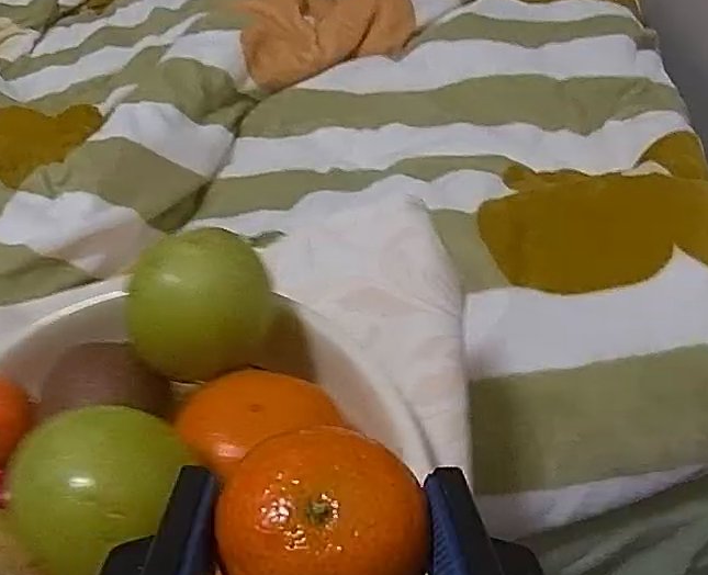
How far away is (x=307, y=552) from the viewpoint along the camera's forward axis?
10.3cm

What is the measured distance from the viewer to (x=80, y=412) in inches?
6.68

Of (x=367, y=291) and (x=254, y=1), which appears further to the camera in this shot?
(x=254, y=1)

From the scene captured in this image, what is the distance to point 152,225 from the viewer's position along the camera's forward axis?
583 millimetres

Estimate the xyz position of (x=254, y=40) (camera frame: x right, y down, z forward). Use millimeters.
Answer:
(-110, -280, 721)

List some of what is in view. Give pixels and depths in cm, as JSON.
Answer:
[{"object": "mandarin", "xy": [319, 531], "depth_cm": 10.4}, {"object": "kiwi", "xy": [107, 378], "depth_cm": 22.1}, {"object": "bowl", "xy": [380, 383], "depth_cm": 22.5}]

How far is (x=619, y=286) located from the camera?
40.5 cm

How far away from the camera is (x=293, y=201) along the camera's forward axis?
60.0 centimetres

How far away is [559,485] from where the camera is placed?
392mm

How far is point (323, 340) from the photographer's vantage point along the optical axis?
24.0 cm

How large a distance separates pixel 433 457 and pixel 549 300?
0.239 m

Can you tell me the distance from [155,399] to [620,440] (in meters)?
0.287

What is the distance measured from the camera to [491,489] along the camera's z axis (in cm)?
40.2

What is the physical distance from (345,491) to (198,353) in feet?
0.380

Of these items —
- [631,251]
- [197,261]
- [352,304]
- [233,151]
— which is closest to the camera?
[197,261]

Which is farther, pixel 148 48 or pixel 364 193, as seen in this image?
pixel 148 48

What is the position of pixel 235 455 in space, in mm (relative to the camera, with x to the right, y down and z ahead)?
(-35, 50, 195)

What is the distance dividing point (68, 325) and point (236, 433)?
0.344 ft
